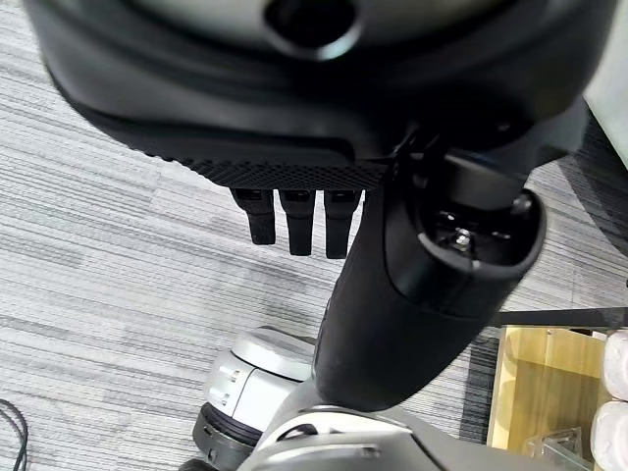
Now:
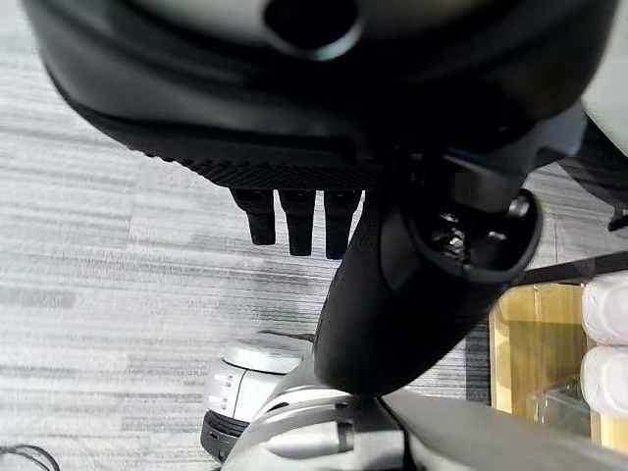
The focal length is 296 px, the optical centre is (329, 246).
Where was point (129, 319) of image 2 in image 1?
[133, 289]
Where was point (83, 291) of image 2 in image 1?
[93, 253]
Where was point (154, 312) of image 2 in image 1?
[159, 287]
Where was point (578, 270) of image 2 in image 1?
[604, 318]
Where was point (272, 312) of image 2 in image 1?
[277, 308]
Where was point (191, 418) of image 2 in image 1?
[176, 403]
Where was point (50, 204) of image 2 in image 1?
[77, 161]
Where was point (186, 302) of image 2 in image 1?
[193, 283]
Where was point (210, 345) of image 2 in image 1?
[209, 331]
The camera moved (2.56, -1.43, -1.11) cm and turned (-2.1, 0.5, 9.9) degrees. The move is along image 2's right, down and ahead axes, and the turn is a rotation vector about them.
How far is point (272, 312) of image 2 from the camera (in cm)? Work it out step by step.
In image 1: (277, 308)
Lens distortion: small
With the camera's turn undone = (277, 308) rotated by (2.1, -0.5, -9.9) degrees = (285, 305)
Disparity in x = 285 - 272 = 13 px
Pixels from centre = 285 - 329 = -44 px
Depth = (focal length * move right - pixels from centre * move ahead) / disparity = (296 * 2.56 - (-44) * (-1.11)) / 13 = (757.76 - 48.84) / 13 = 708.92 / 13 = 54.5 cm
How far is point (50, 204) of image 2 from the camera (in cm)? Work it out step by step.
In image 1: (77, 161)
Lens distortion: small
With the camera's turn undone = (77, 161) rotated by (2.1, -0.5, -9.9) degrees = (58, 194)
Disparity in y = 194 - 204 = -10 px
Pixels from centre = 194 - 246 = -52 px
Depth = (focal length * move down - pixels from centre * move ahead) / disparity = (296 * (-1.43) - (-52) * (-1.11)) / (-10) = (-423.28 - 57.72) / (-10) = -481 / (-10) = 48.1 cm
